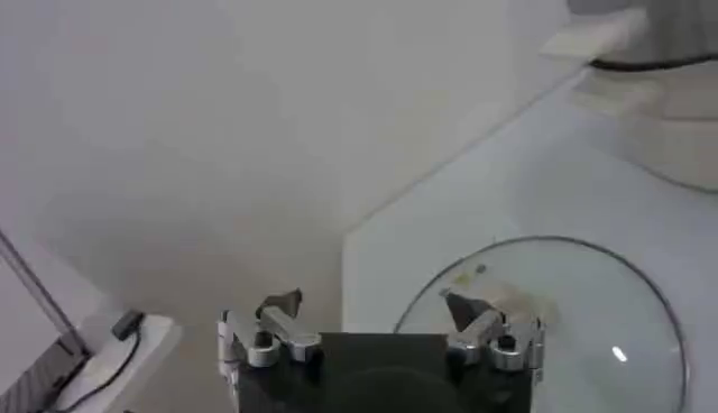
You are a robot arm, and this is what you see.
depth of point (643, 86)
In cm, please. ~29.6cm
Which of the two, point (136, 361) or point (266, 143), is further from the camera? point (266, 143)
Which is farther away in this picture, point (143, 187) or point (399, 248)? point (143, 187)
